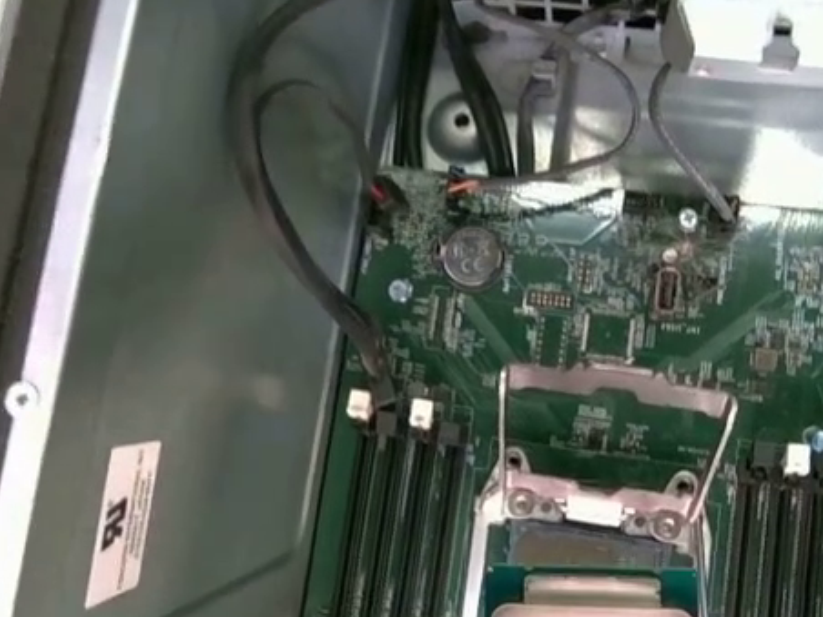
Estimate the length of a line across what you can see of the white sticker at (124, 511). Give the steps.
Actual span ≈ 3.0 cm
Edges: (110, 599), (136, 445)
Span in pixels = √((136 - 110)² + (599 - 445)²) = 156 px
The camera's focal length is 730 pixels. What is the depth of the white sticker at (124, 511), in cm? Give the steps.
Distance from the camera = focal length · actual span / span in pixels = 730 · 3.0 / 156 = 14.0 cm
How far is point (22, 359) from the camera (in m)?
0.103
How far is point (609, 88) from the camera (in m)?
0.268
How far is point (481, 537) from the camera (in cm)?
23.4
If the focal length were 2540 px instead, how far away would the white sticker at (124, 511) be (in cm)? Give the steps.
Distance from the camera = focal length · actual span / span in pixels = 2540 · 3.0 / 156 = 48.8 cm
